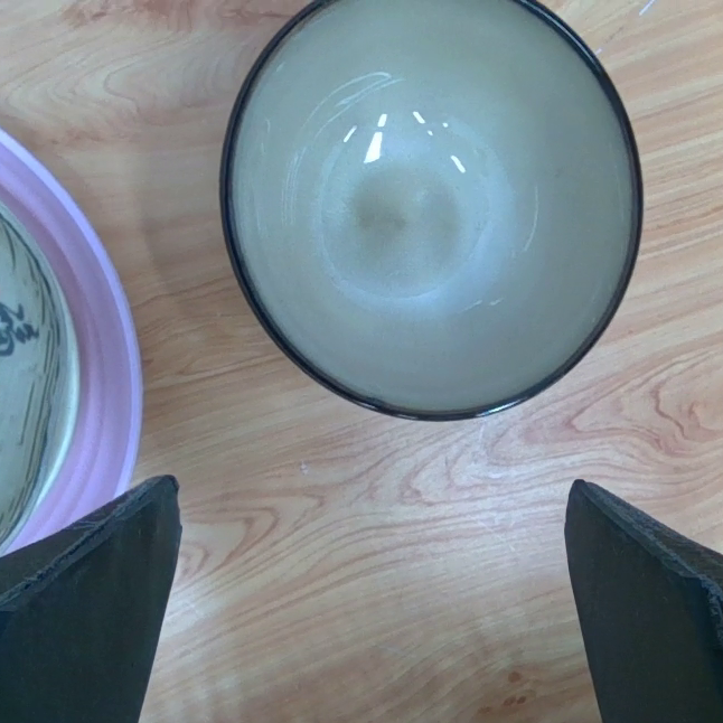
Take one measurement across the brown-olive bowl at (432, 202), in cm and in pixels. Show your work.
Physical size: about 12.4 cm
Edges: (223, 210), (641, 210)
Apparent size = 641 - 223 = 418 px
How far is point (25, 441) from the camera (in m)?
0.238
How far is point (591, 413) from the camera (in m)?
0.302
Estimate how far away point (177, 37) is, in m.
0.253
